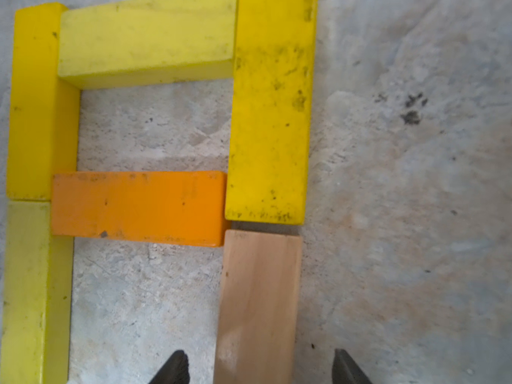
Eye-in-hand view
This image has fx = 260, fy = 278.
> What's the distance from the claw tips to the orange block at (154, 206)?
About 7.0 centimetres.
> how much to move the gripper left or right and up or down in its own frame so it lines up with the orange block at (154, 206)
4.4 centimetres left, 4.2 centimetres up.
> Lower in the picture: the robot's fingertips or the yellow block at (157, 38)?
The robot's fingertips.
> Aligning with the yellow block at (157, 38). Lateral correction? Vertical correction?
4.3 centimetres left, 10.2 centimetres up.
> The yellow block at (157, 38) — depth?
About 10.9 centimetres.
